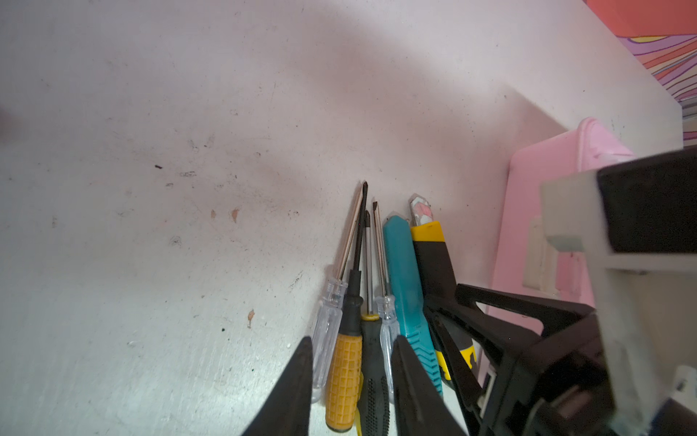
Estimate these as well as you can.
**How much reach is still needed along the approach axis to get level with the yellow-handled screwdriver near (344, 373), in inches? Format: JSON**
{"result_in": 1.6}

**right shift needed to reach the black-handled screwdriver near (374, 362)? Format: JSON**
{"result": true}

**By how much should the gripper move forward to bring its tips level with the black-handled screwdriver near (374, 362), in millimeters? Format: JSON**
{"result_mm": 50}

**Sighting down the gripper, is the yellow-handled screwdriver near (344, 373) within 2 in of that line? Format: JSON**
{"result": false}

